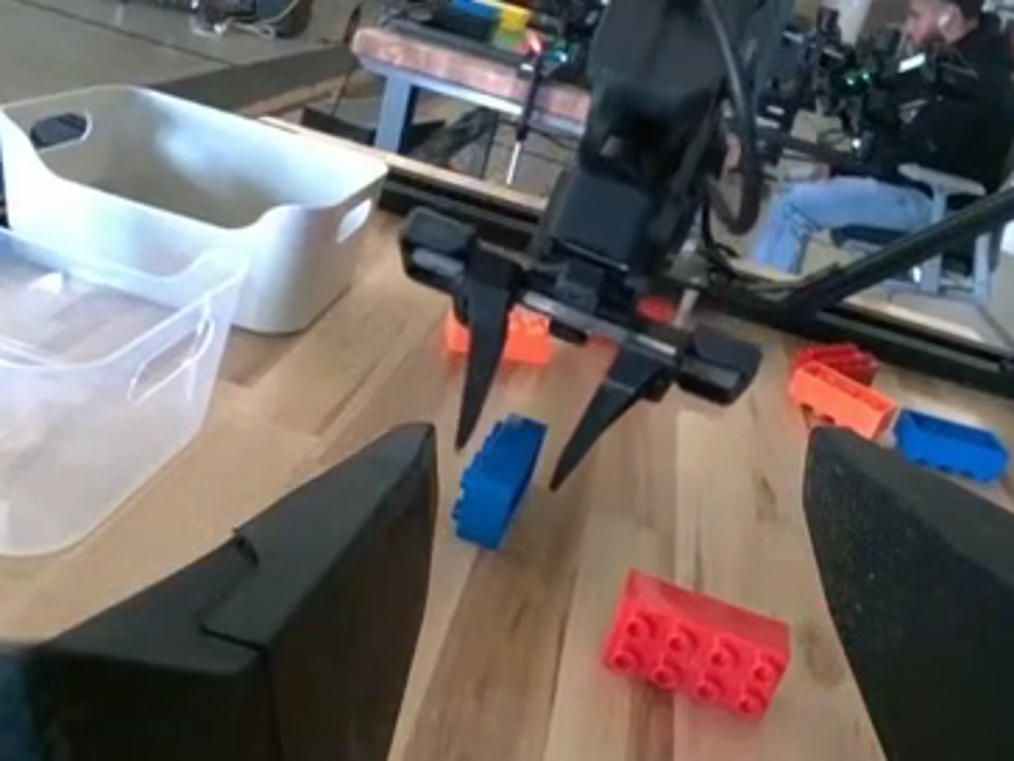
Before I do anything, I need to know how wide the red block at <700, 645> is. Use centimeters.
3.4 cm.
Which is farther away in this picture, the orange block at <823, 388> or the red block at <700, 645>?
The orange block.
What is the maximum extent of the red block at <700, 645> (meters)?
0.063 m.
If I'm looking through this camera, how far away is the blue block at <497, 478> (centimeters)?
37.0 cm.
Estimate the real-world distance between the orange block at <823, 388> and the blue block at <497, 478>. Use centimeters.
30.5 cm.
